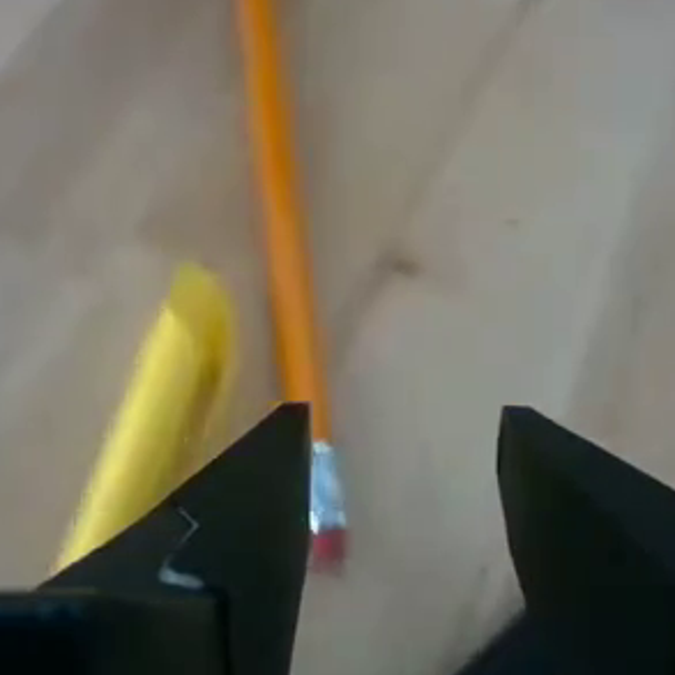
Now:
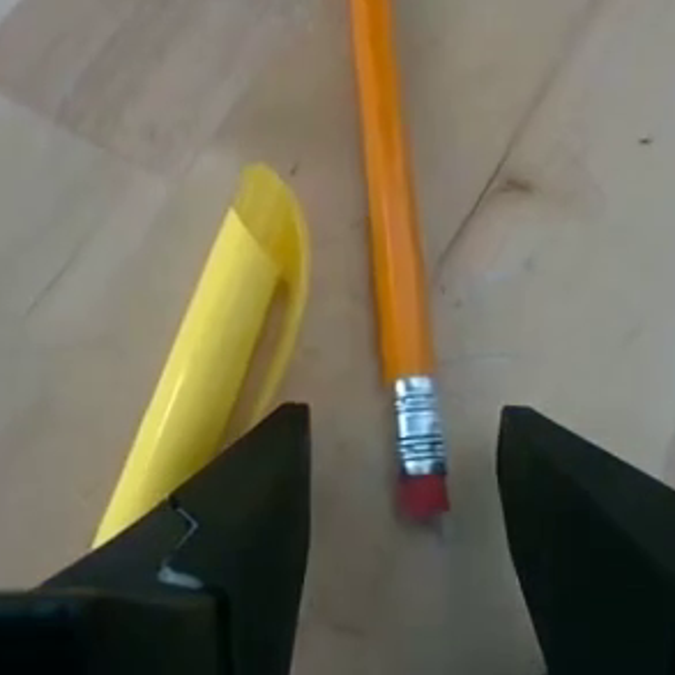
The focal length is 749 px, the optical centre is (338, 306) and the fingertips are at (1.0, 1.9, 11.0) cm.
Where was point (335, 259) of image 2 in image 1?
[246, 341]
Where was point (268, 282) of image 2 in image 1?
[197, 366]
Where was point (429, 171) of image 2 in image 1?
[324, 258]
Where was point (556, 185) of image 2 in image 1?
[436, 264]
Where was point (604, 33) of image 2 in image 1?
[474, 130]
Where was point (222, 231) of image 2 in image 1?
[156, 322]
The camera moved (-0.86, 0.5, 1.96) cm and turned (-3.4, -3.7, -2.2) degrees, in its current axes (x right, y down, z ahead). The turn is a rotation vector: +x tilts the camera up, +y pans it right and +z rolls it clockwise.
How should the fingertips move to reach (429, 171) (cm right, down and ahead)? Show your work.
Match in image 1: (324, 258)
Lens distortion: small
Corrected for the turn = (324, 258) rotated by (3.4, 3.7, 2.2) degrees = (375, 214)
Parallax in x = 375 - 429 = -54 px
Pixels from centre = 375 - 338 = 37 px
Depth = (focal length × move right - pixels from centre × move ahead) / parallax = (749 × (-0.86) - 37 × 1.96) / (-54) = (-644.14 - 72.52) / (-54) = -716.66 / (-54) = 13.3 cm
Right of the camera = (x - centre x) × depth / focal length = (429 - 338) × 13.3 / 749 = 1.6 cm
Down from the camera = (y - centre y) × depth / focal length = (171 - 306) × 13.3 / 749 = -2.4 cm
Offset = (right, down, depth) - fingertips = (1.6, -2.4, 13.3) - (1.0, 1.9, 11.0) = (0.6, -4.3, 2.3) cm
Would closing now pinch that exact spot? no
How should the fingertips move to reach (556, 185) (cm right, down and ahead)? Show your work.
Match in image 1: (436, 264)
Lens distortion: small
Corrected for the turn = (436, 264) rotated by (3.4, 3.7, 2.2) degrees = (489, 223)
Parallax in x = 489 - 556 = -67 px
Pixels from centre = 489 - 338 = 151 px
Depth = (focal length × move right - pixels from centre × move ahead) / parallax = (749 × (-0.86) - 151 × 1.96) / (-67) = (-644.14 - 295.96) / (-67) = -940.1 / (-67) = 14.0 cm
Right of the camera = (x - centre x) × depth / focal length = (556 - 338) × 14.0 / 749 = 4.1 cm
Down from the camera = (y - centre y) × depth / focal length = (185 - 306) × 14.0 / 749 = -2.3 cm
Offset = (right, down, depth) - fingertips = (4.1, -2.3, 14.0) - (1.0, 1.9, 11.0) = (3.1, -4.2, 3.0) cm
Would closing now pinch that exact spot? no
